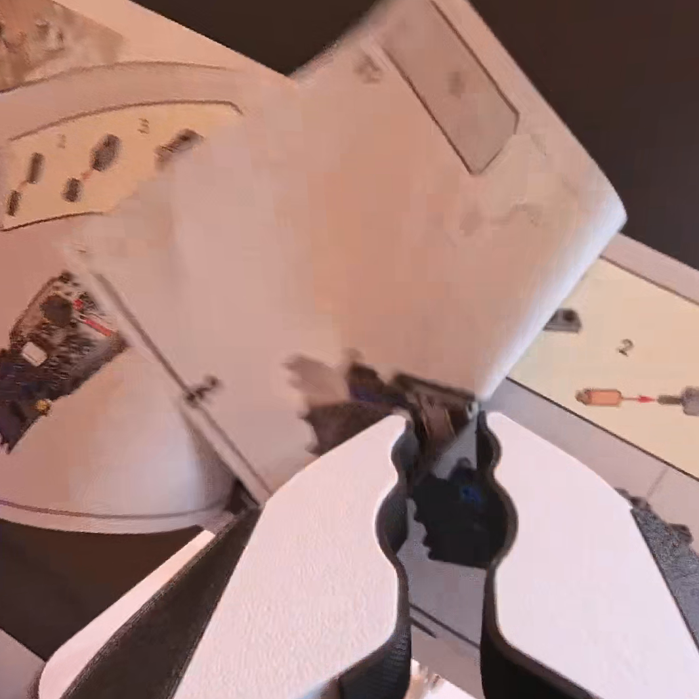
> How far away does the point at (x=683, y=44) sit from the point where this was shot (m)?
0.142 m
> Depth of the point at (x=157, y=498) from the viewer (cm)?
16.6 cm
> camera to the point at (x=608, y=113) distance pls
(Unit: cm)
14.7 cm
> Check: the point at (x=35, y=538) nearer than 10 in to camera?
No
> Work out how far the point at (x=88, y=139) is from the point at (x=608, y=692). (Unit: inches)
8.3 in
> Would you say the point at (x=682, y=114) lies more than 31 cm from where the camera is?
No
